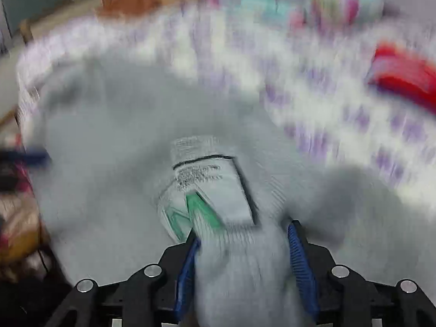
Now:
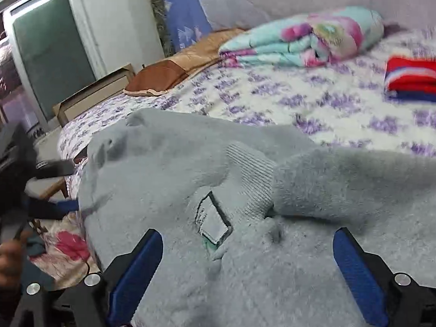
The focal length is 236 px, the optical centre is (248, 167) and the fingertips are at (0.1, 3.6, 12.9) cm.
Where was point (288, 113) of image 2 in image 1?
[258, 80]
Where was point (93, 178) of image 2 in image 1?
[43, 128]
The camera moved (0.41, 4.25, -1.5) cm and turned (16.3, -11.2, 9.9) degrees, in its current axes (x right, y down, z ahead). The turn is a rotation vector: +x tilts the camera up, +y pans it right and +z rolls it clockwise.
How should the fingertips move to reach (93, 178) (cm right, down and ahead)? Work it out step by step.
Same point in image 1: (43, 128)
Lens distortion: too large to triangulate
Depth by eye ≈ 26.0 cm
Right of the camera ≈ -20.2 cm
Down from the camera ≈ 1.4 cm
Offset = (right, down, depth) − fingertips = (-20.2, 1.4, 26.0) − (0.1, 3.6, 12.9) = (-20.3, -2.2, 13.1) cm
If I closed now, would that point be between the fingertips? no
